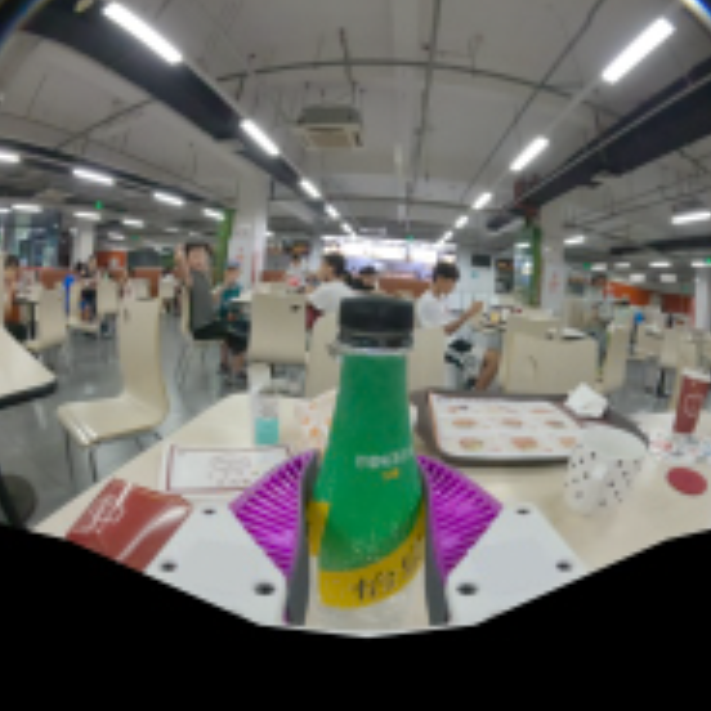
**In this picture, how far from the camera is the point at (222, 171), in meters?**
Around 5.471 meters.

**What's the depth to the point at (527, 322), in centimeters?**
Around 160.6 centimeters.

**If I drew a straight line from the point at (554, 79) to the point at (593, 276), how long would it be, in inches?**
Around 196.7 inches.

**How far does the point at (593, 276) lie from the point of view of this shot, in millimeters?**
Around 5857 millimeters.

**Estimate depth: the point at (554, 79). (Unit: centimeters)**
Around 211.7 centimeters.

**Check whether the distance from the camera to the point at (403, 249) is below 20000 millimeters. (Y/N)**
Y.

